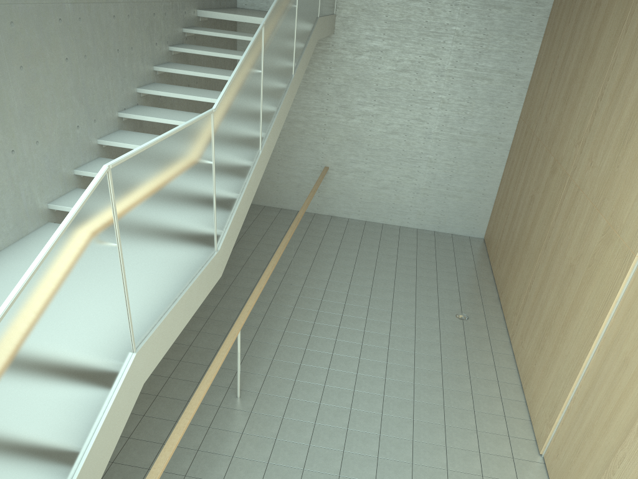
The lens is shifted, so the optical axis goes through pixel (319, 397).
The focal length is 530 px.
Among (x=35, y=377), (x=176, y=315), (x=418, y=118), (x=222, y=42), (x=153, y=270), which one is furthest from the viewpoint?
(x=418, y=118)

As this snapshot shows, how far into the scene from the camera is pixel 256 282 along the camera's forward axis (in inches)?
296

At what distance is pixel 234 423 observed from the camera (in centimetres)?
510

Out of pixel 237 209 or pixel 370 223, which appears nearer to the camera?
pixel 237 209

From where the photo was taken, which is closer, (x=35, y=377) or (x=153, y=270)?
(x=35, y=377)

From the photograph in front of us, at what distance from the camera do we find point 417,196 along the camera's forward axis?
9540mm

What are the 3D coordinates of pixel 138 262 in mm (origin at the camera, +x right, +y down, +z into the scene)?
(-984, -734, 2878)

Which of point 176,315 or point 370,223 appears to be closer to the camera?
point 176,315

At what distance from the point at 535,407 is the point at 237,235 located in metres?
3.45

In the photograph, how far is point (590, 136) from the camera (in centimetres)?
524

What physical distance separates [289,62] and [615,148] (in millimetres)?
3389

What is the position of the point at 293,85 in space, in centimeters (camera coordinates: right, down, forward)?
(-29, -350, 594)

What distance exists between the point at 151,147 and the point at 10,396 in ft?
5.14

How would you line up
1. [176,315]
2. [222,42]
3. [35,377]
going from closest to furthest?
[35,377] < [176,315] < [222,42]

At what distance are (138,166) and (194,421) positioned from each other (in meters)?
2.76

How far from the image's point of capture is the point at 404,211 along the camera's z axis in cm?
973

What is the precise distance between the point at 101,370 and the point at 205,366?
10.3 ft

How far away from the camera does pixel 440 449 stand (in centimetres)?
509

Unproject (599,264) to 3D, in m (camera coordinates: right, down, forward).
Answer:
(2.40, -1.14, 4.54)

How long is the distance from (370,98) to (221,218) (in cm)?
595

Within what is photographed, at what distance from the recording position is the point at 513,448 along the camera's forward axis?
521cm

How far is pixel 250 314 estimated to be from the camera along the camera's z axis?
679 centimetres

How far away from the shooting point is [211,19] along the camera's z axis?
733cm
